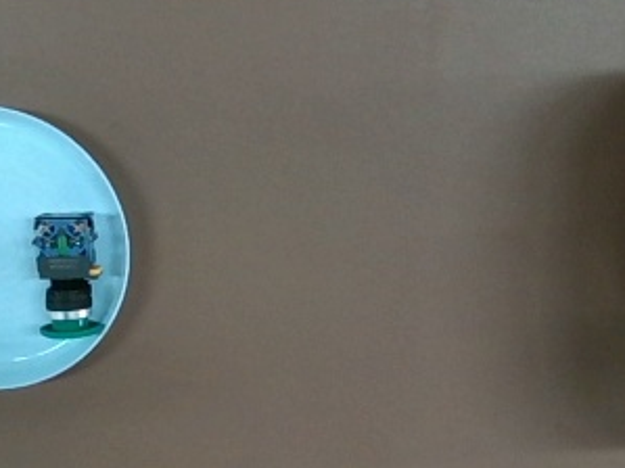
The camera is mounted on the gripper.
Could you check if the spot at (126, 38) is closer to the camera than 1100 millimeters?
[A] Yes
[B] No
A
Could you check if the spot at (47, 443) is closer to the camera than 730 millimeters?
[A] No
[B] Yes
B
Could you check if the spot at (467, 308) is closer to the camera than 1200 millimeters?
[A] Yes
[B] No
A
